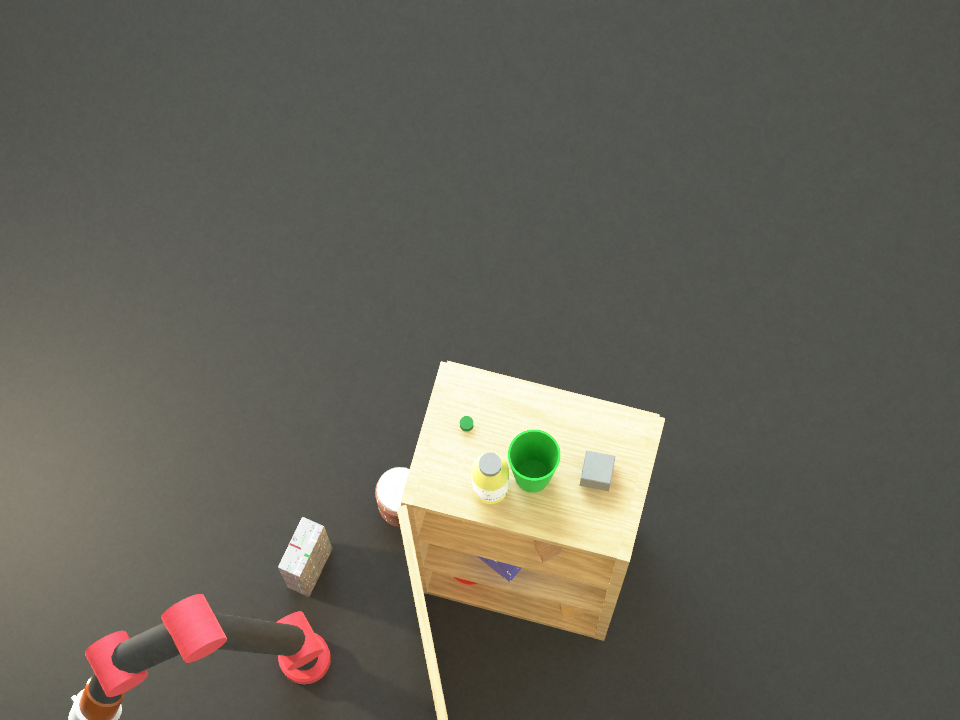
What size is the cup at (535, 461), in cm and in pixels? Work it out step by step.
Real size ≈ 7.9 cm
Edge pixels: (525, 431), (545, 487)
Size in pixels = √((545 - 525)² + (487 - 431)²) = 59 px
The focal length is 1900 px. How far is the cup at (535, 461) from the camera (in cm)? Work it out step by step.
Distance = focal length · real size / size in pixels = 1900 · 7.9 / 59 = 254.4 cm
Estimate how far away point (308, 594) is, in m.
3.185
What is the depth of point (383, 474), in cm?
316.2
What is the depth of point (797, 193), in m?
3.428
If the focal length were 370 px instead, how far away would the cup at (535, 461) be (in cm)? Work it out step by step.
Distance = focal length · real size / size in pixels = 370 · 7.9 / 59 = 49.5 cm
